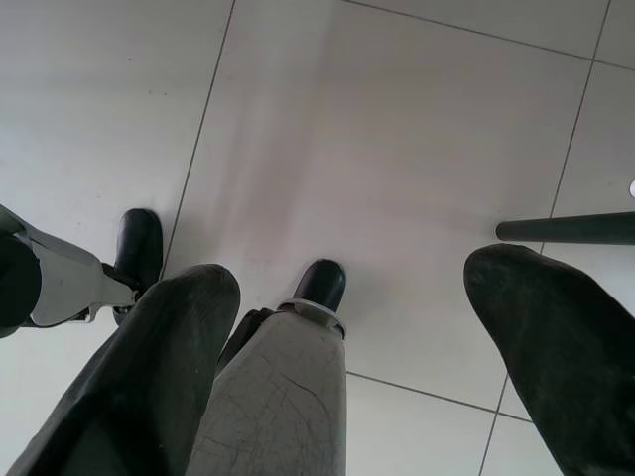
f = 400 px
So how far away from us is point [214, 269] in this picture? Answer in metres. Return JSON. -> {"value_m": 0.096}
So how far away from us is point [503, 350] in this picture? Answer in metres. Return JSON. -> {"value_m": 0.089}
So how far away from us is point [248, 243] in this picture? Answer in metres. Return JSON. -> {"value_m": 0.631}
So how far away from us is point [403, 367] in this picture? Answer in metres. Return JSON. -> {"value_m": 0.621}
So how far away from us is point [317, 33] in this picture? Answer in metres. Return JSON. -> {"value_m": 0.641}
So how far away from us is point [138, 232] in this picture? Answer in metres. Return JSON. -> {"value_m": 0.632}
